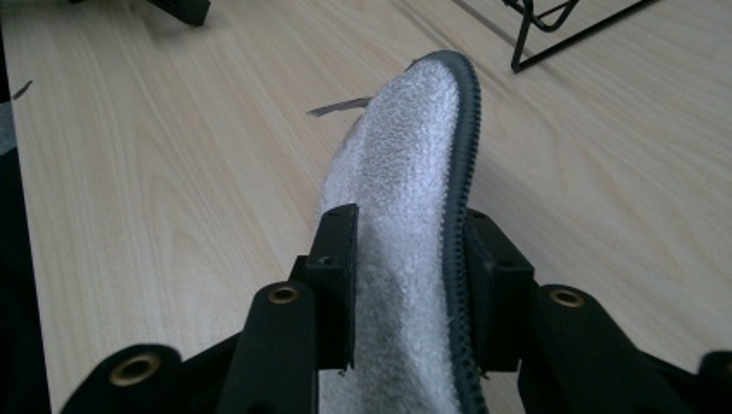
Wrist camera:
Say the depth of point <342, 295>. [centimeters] 7.2
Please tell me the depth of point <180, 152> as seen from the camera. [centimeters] 21.5
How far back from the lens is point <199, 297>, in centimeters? 16.9
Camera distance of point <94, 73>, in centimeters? 26.3
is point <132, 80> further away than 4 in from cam yes
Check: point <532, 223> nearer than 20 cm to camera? yes
